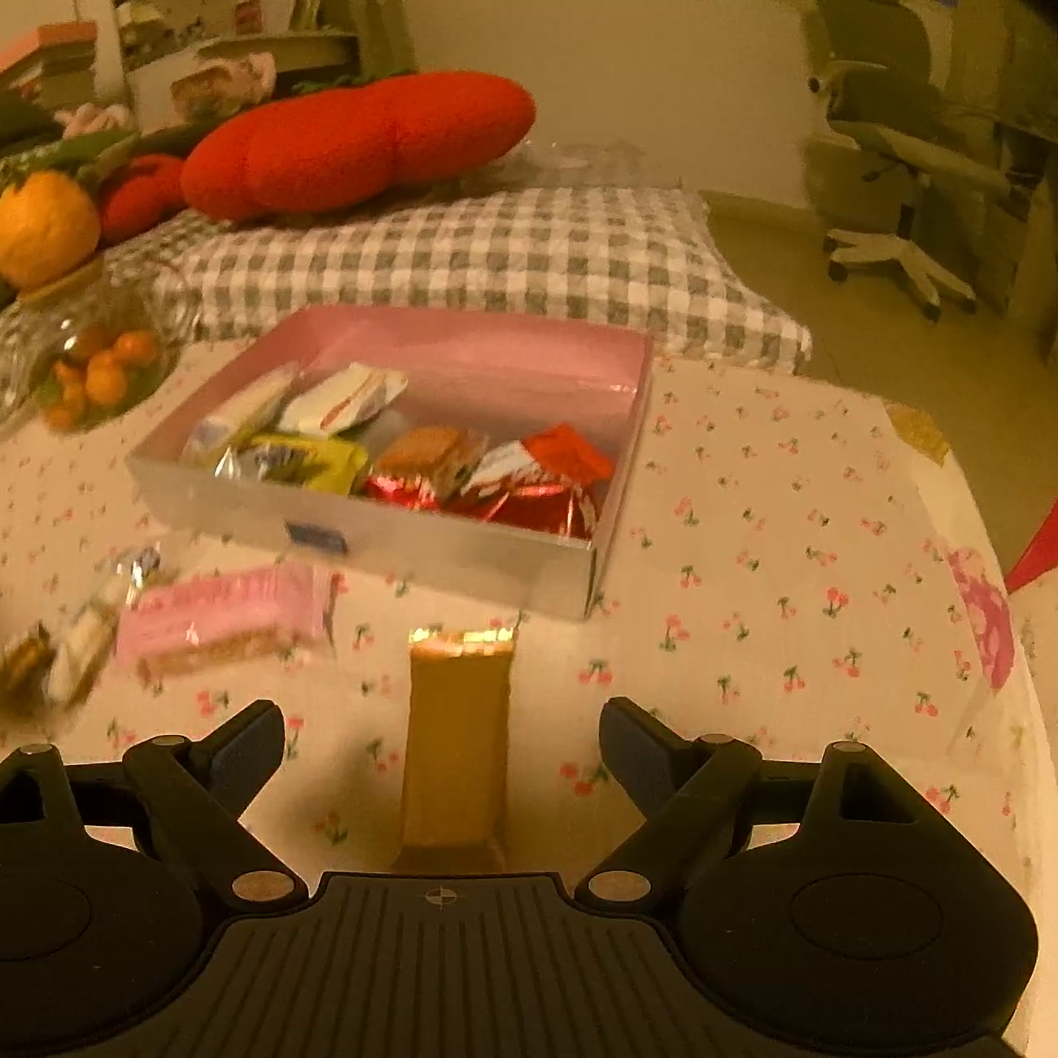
Which object has the smaller footprint in reality, the red cushion at (334, 148) or the pink wafer pack?
Answer: the pink wafer pack
Which vertical direction in the frame gets the pink box at (511, 376) over to the pink wafer pack?
Answer: down
With the camera as the reference point, is the red cushion at (334, 148) closer or farther than the pink wafer pack?
Answer: farther
Is the red cushion at (334, 148) to the right of the pink box at (511, 376) or to the left of it, in the image?
Answer: left
